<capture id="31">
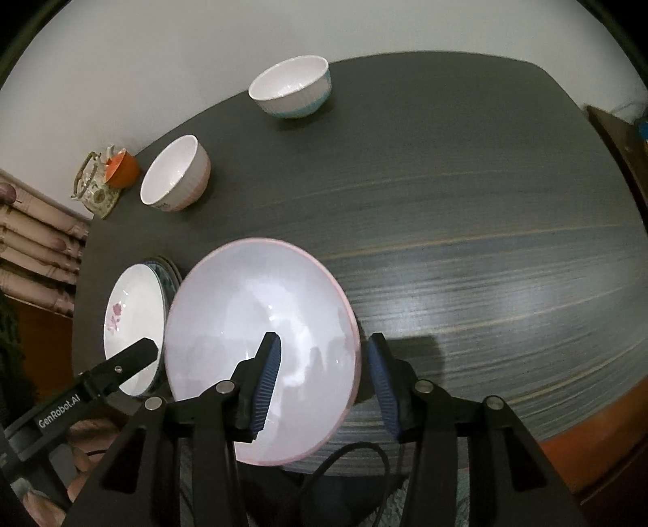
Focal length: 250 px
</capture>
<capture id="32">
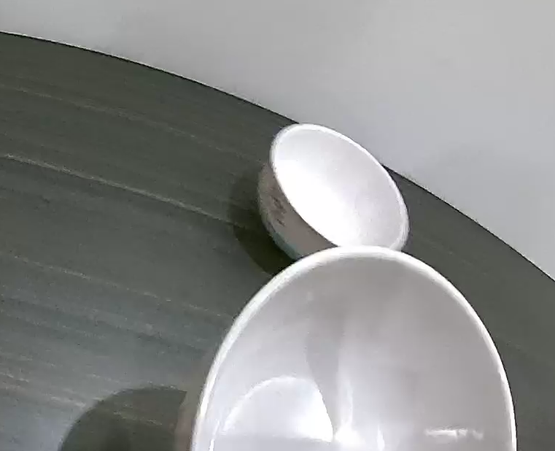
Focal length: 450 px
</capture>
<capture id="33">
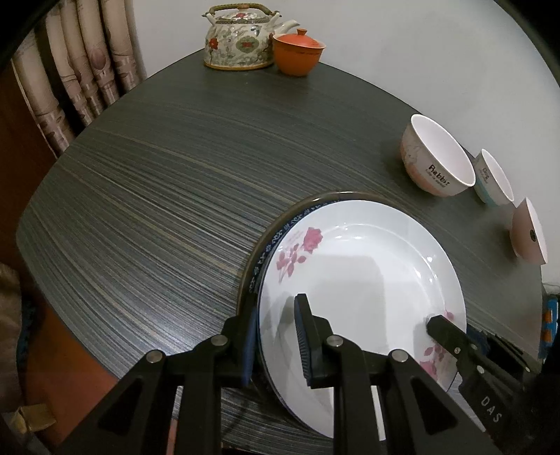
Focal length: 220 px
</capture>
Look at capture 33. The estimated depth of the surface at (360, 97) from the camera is 30.0 cm.
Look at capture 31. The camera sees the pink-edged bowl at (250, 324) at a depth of 20.8 cm.
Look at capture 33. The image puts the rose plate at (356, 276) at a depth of 16.1 cm.
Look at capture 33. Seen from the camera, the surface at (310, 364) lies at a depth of 7.0 cm.
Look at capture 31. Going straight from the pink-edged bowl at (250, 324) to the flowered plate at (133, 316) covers 23.1 cm.
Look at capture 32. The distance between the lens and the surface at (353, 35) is 40.4 cm.
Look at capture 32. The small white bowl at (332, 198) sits 36.0 cm from the camera.
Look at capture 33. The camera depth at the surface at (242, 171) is 18.8 cm.
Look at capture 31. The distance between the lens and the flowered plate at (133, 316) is 28.5 cm.
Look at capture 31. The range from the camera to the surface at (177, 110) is 38.4 cm.
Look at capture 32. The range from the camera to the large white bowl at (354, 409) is 15.8 cm.
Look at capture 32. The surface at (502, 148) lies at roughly 50.5 cm from the camera.
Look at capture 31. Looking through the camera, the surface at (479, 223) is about 20.6 cm away.
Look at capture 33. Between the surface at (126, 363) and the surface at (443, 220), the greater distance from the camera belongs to the surface at (443, 220).
